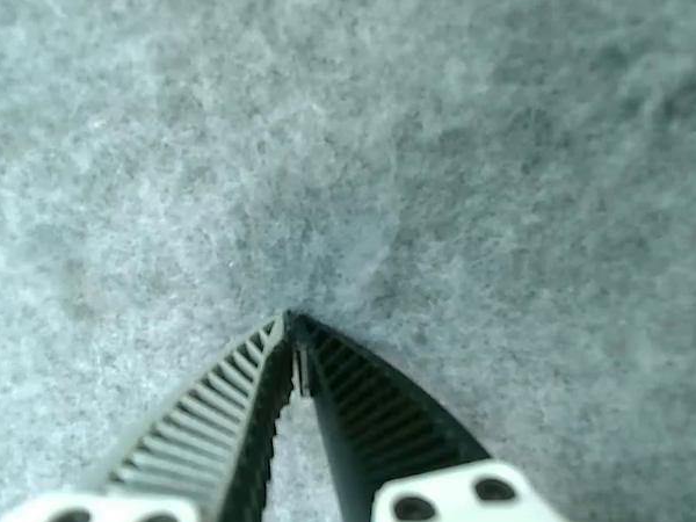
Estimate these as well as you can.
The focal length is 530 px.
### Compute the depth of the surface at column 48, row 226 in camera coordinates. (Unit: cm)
Roughly 13.4cm

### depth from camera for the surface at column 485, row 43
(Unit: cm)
Roughly 11.6cm

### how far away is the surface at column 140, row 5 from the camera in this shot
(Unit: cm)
Roughly 11.8cm

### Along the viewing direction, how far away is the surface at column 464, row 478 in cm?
Roughly 7.5cm

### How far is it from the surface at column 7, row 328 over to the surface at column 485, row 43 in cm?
Roughly 14.3cm

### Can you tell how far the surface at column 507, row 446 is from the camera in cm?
Roughly 14.2cm

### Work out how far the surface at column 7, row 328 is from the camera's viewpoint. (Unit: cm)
Roughly 14.3cm

